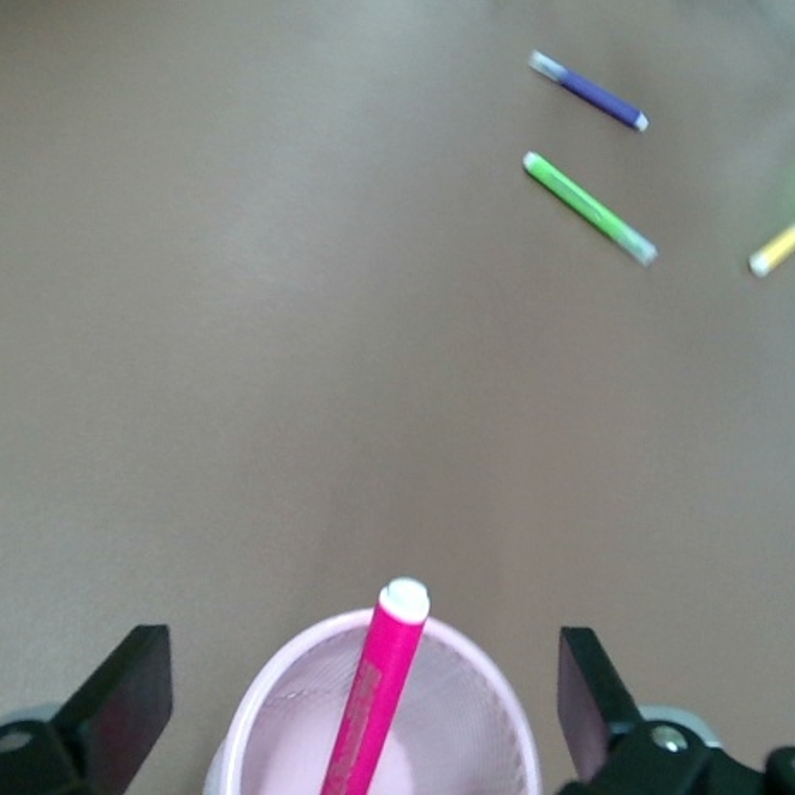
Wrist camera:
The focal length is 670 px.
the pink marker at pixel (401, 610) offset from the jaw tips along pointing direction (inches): 0.8
